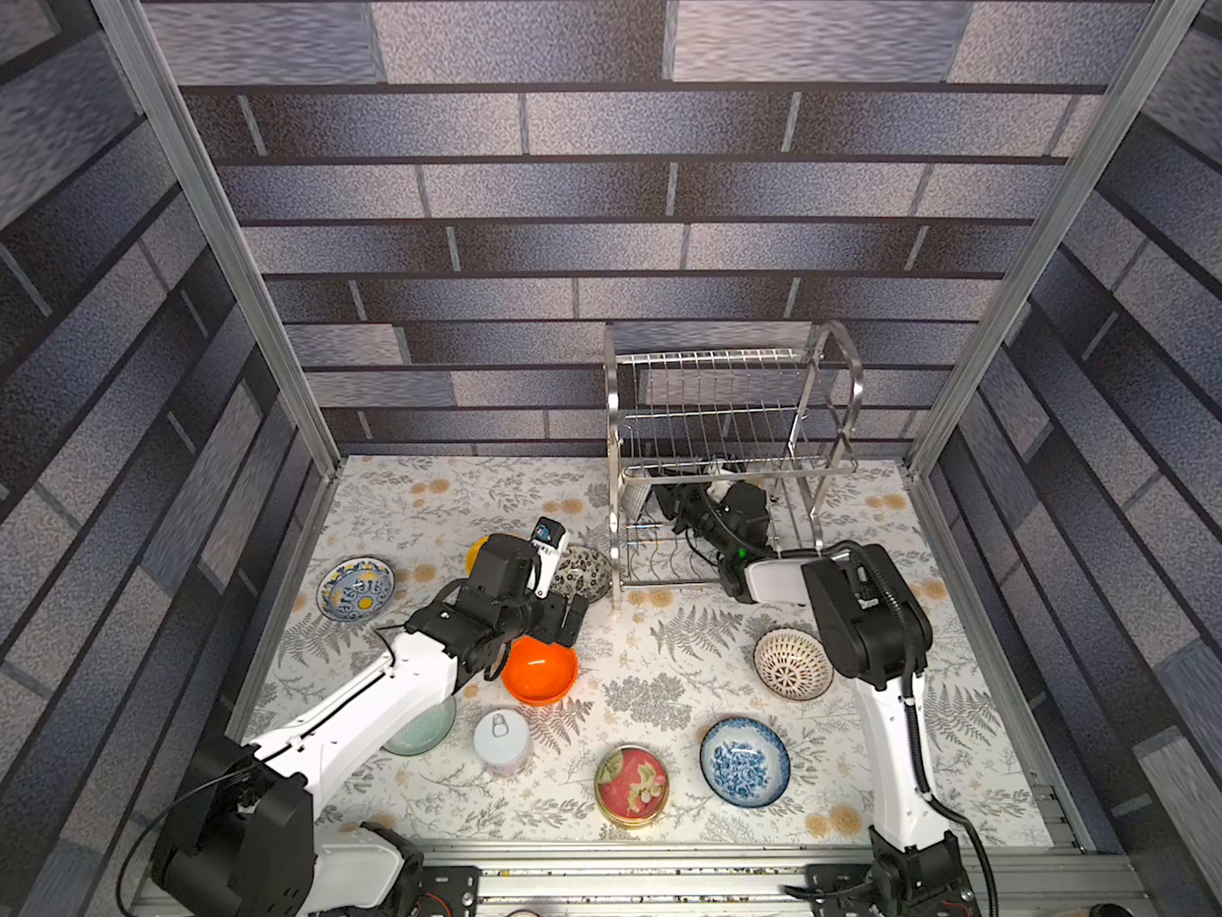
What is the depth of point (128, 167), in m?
0.734
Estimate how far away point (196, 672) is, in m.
0.865
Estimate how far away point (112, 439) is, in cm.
70.8
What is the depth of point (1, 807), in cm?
57.9
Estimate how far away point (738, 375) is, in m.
1.136
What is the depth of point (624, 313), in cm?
103.2
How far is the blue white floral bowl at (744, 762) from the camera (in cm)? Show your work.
Edge pixels: (726, 802), (763, 721)
Actual size ~ 11.6 cm
Size in pixels = sqrt((763 - 726)**2 + (802 - 721)**2) = 89 px
Focal length ~ 620 px
Distance = focal length * actual size / size in pixels = 620 * 11.6 / 89 = 80.8 cm
